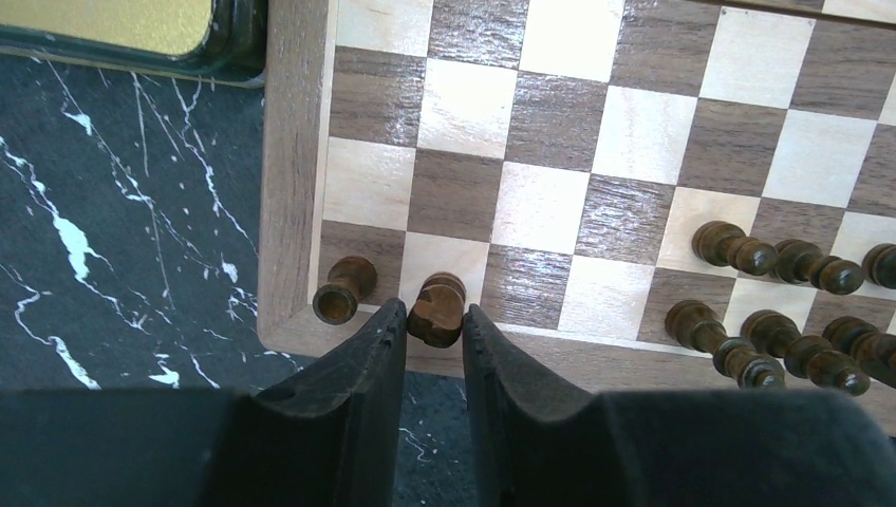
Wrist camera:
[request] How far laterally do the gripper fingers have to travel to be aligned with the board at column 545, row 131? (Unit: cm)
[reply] 4 centimeters right
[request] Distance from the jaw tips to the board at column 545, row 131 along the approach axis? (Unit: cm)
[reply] 5 centimeters
